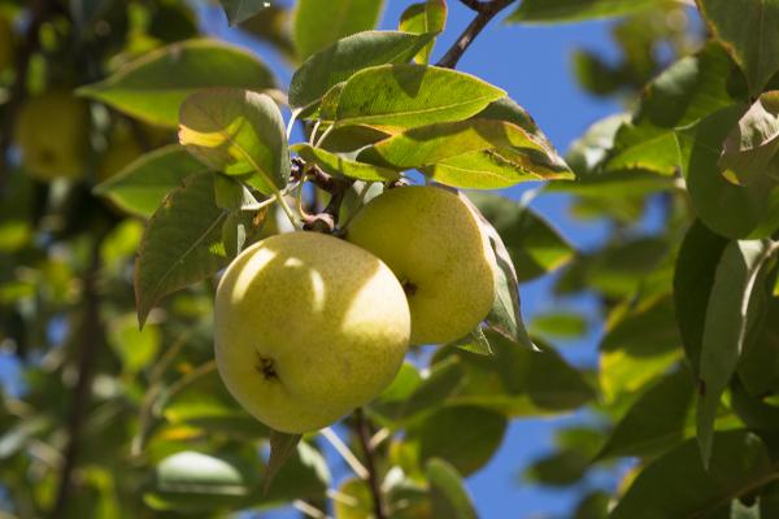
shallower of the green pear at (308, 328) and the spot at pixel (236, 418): the green pear at (308, 328)
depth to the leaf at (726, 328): 66.1 centimeters
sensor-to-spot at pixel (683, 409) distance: 78.7 centimeters
